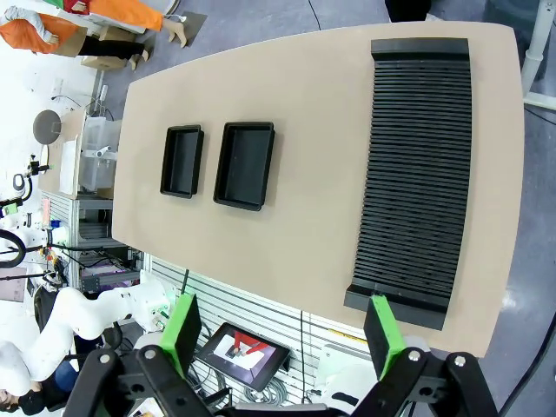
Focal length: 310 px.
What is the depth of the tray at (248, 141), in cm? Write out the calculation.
Physical size ≈ 19.2 cm
Edge pixels: (237, 207), (250, 122)
Size in the image = √((250 − 237)² + (207 − 122)²) = 86 px
Distance from the camera = focal length × physical size / size in the image = 310 × 19.2 / 86 = 69.2 cm
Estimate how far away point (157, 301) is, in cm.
105.0
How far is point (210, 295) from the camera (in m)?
0.97
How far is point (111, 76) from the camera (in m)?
2.93
